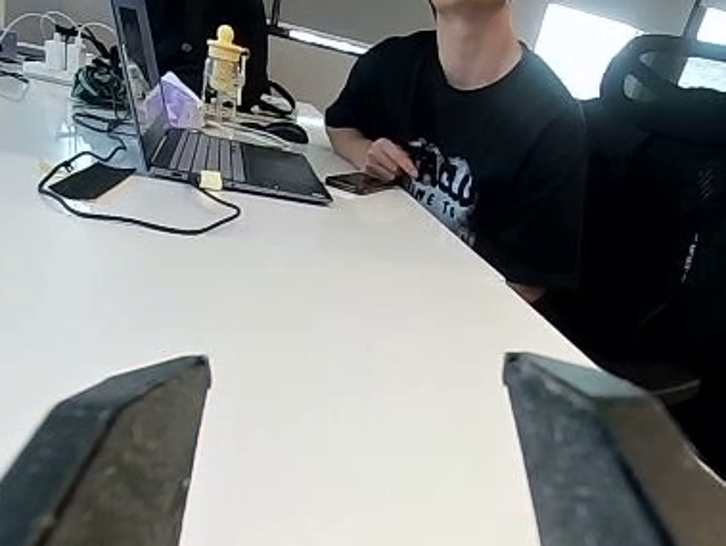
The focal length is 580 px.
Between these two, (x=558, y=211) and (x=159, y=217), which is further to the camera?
(x=558, y=211)

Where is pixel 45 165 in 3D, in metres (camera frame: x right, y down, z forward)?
(-0.316, -0.105, 0.605)

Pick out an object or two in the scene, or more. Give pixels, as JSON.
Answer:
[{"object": "laptop", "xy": [202, 152]}]

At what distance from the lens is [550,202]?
89.4cm

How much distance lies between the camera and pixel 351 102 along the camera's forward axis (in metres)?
1.08

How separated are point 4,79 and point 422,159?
0.70 meters

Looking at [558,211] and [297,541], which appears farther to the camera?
[558,211]

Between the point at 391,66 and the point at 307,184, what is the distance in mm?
327

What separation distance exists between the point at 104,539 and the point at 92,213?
0.49m

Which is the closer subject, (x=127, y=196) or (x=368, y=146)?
(x=127, y=196)

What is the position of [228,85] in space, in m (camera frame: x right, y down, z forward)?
(-0.250, -0.348, 1.147)

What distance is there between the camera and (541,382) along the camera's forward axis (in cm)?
8.2

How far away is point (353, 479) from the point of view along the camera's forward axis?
0.808ft

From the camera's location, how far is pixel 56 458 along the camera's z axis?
6.3 centimetres

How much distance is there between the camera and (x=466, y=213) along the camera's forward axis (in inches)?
36.35

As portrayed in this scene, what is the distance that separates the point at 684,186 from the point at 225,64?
0.82m

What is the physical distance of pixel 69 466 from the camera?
0.06 meters

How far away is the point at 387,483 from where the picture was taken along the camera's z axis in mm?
248
